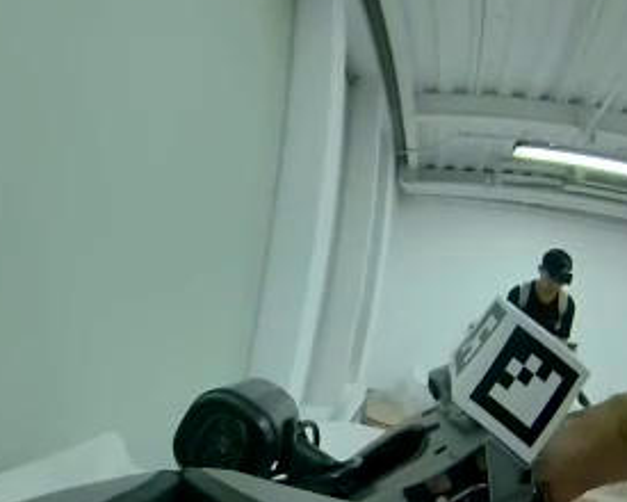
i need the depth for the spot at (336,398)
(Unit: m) I'd say 2.16 m.
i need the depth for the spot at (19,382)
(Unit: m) I'd say 0.36 m.
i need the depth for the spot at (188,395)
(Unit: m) I'd say 0.85 m.
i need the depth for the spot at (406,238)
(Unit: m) I'd say 4.45 m.
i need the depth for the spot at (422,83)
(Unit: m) I'd say 2.95 m.
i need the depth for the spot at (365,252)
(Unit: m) I'd say 2.27 m.
